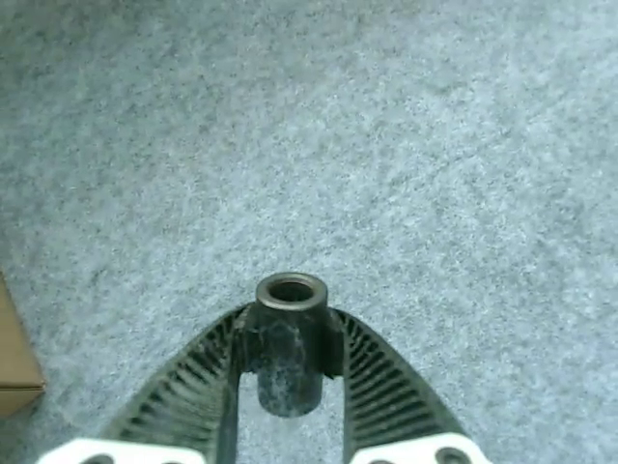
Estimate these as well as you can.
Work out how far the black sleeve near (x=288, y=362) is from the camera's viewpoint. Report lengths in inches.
In camera coordinates, the black sleeve near (x=288, y=362) has a depth of 4.4 in.
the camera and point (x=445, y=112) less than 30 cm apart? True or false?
True.
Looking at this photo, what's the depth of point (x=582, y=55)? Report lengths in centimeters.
The camera sees point (x=582, y=55) at a depth of 22.7 cm.
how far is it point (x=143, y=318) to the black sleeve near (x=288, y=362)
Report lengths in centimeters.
The direct distance between point (x=143, y=318) and the black sleeve near (x=288, y=362) works out to 13.0 cm.
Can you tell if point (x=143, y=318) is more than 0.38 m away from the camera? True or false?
False.
